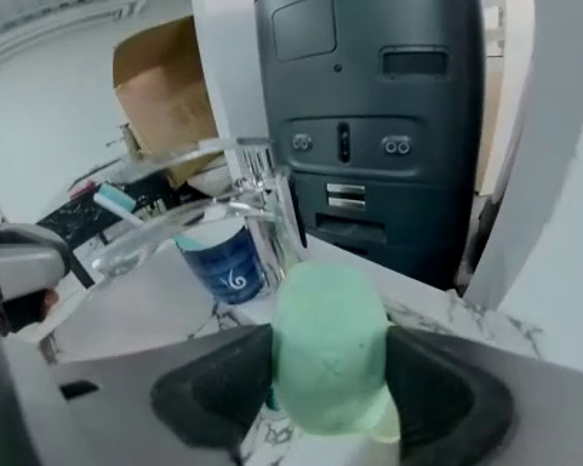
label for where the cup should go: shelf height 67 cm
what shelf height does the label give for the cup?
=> the label says 67 cm.
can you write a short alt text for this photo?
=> a wrist camera view of a gripper with a pale green object between its dark fingers, near a blue cup and a big dark plastic case.
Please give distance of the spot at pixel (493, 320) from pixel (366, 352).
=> 13.7cm
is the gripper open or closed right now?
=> it looks closed around a pale green object.
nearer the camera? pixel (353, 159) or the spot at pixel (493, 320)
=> The spot at pixel (493, 320)
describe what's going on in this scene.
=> a gripper with dark fingers is holding a rounded pale green object above a white, marble-patterned surface. behind it there's a clear plastic stand, a blue cup with a white swirl and a toothbrush-like item with a teal head. a large dark plastic case stands at the back, and an open cardboard box sits off to the left.
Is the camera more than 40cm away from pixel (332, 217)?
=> Yes
